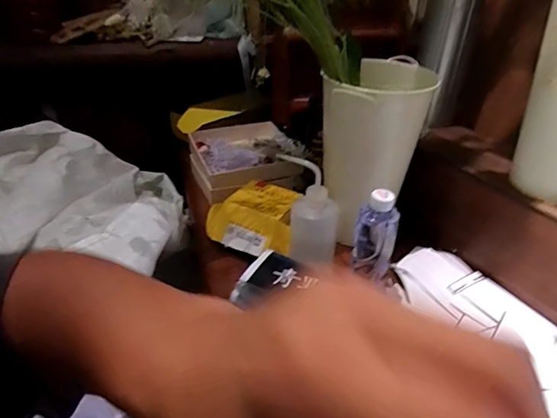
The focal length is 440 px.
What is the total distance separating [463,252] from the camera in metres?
0.736

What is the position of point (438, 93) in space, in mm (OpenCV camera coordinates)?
(303, -219, 826)

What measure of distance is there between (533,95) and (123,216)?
0.595 metres

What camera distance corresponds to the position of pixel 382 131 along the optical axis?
2.236 ft

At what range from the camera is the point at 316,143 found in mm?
895

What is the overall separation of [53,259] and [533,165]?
611 mm

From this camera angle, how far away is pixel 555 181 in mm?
611

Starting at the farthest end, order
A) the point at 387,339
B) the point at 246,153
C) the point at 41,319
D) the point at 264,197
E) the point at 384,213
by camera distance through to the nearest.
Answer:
the point at 246,153
the point at 264,197
the point at 384,213
the point at 41,319
the point at 387,339

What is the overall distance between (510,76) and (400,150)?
0.280 meters

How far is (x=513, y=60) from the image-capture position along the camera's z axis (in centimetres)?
76.9

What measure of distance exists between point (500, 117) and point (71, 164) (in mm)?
769

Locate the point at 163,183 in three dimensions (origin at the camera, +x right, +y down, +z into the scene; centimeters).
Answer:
(-26.0, -5.8, 98.6)

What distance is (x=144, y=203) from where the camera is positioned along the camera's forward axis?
643mm

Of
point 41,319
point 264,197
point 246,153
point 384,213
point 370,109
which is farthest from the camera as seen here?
point 246,153

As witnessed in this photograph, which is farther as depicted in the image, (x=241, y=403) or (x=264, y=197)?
(x=264, y=197)

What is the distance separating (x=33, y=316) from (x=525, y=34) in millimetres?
849

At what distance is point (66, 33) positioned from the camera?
90.1 centimetres

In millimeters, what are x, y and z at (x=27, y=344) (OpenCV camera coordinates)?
(-146, 79, 254)

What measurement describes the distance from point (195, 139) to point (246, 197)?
0.271 metres

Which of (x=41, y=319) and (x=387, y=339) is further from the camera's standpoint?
(x=41, y=319)

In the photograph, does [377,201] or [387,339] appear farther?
[377,201]

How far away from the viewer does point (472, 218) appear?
70.4 cm

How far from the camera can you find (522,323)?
62.8cm
